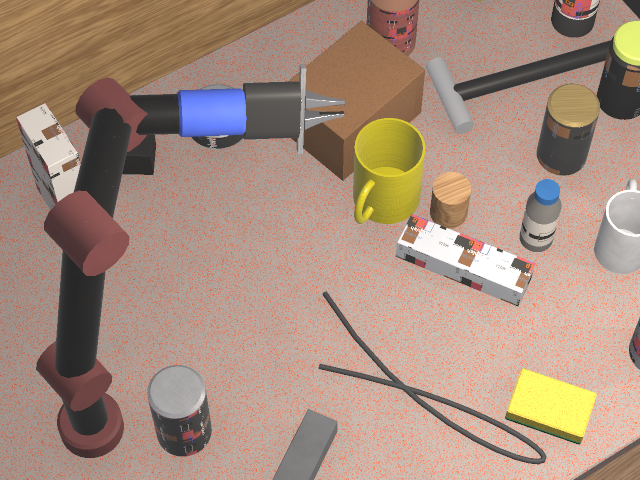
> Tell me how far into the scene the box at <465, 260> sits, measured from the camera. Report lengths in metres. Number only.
1.95
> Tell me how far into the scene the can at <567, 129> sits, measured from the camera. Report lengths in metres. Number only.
1.96
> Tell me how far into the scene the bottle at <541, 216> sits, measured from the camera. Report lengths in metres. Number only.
1.92
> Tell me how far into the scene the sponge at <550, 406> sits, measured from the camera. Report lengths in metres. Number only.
1.86
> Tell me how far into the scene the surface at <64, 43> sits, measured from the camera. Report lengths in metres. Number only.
2.21
